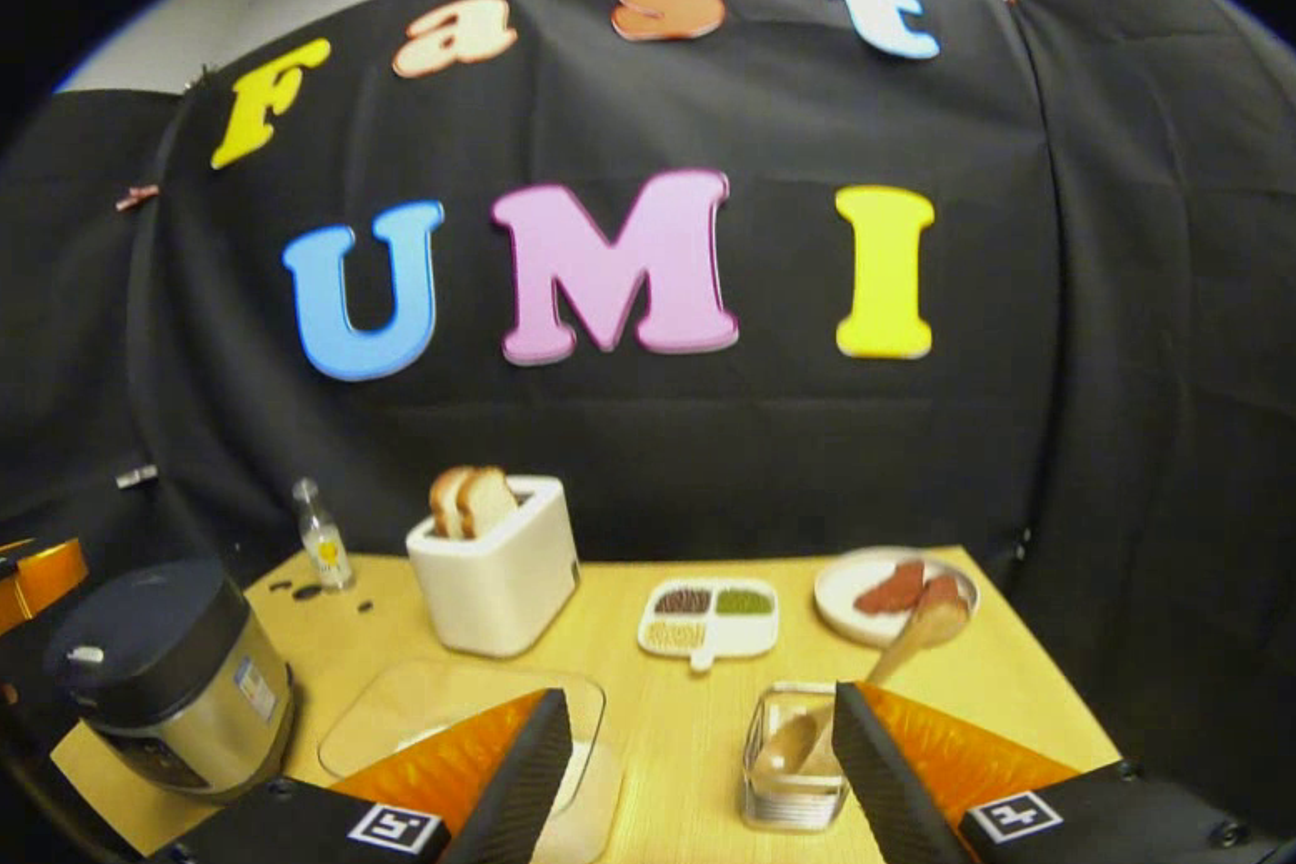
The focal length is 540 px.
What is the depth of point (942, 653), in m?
0.504
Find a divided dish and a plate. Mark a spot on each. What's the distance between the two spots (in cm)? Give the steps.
Divided dish: pixel (708, 620), depth ≈ 60.8 cm
Plate: pixel (867, 600), depth ≈ 61.3 cm
Offset across the image ≈ 19.6 cm
Depth offset = 61.3 - 60.8 = 0.5 cm
Straight-line distance = √(offset across the image² + depth offset²) = √(19.6² + 0.5²) = 19.6 cm
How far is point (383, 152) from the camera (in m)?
0.607
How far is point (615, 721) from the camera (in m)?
0.458
